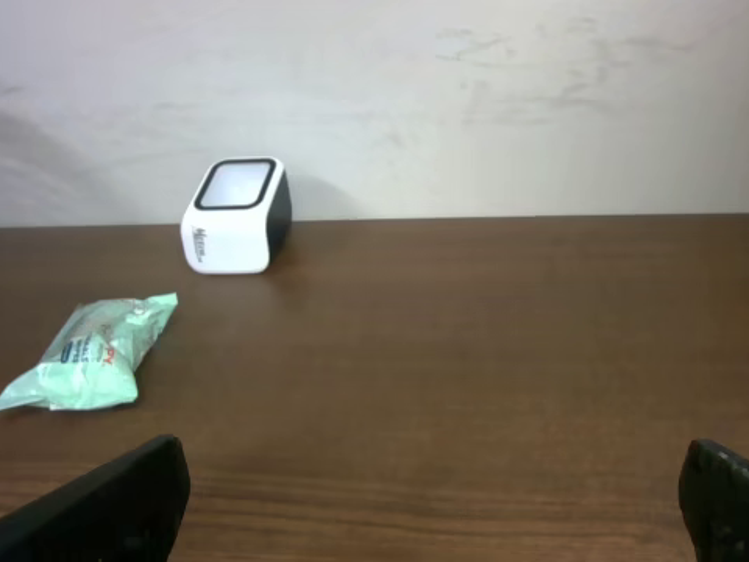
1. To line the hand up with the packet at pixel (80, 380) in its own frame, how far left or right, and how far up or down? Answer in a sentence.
Move 24.1 cm left and 13.4 cm down.
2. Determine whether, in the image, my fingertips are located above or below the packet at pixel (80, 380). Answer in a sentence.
The fingertips appear below the packet at pixel (80, 380) in the image.
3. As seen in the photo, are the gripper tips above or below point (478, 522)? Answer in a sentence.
In the photo, the gripper tips are above point (478, 522).
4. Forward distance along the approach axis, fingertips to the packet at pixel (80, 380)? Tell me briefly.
21.0 cm from the fingertips.
